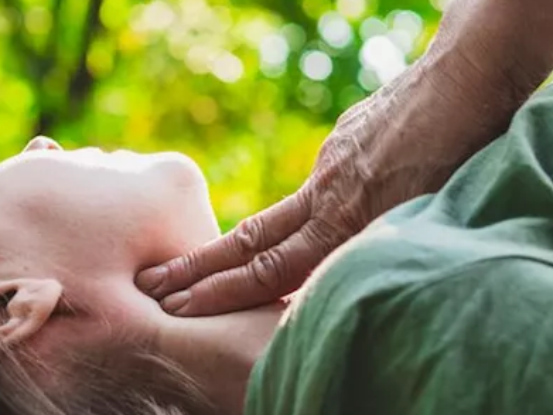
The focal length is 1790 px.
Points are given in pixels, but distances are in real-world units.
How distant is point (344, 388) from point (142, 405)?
1.99ft

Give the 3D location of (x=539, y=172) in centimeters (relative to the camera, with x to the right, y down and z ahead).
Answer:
(34, -5, 238)

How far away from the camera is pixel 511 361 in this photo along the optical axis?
6.64 ft

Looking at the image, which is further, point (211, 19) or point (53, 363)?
point (211, 19)

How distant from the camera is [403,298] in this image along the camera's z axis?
212 cm

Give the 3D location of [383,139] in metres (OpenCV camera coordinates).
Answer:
(0.17, -0.11, 2.87)

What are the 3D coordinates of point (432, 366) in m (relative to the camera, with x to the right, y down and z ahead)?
(0.18, 0.18, 2.08)

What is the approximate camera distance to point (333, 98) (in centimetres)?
1306

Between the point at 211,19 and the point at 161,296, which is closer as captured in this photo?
the point at 161,296

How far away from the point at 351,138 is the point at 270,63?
461 inches

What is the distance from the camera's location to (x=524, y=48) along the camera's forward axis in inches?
113

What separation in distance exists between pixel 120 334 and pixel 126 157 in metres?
0.32

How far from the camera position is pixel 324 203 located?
9.37ft

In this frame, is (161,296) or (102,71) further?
(102,71)

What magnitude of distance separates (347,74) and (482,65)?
10.3 metres

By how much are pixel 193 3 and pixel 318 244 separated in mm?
14163

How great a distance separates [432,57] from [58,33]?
11386mm

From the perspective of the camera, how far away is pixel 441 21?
3061 millimetres

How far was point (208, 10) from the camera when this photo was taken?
16.6m

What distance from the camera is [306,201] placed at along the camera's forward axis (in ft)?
9.43

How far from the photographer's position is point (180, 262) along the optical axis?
2.76 metres
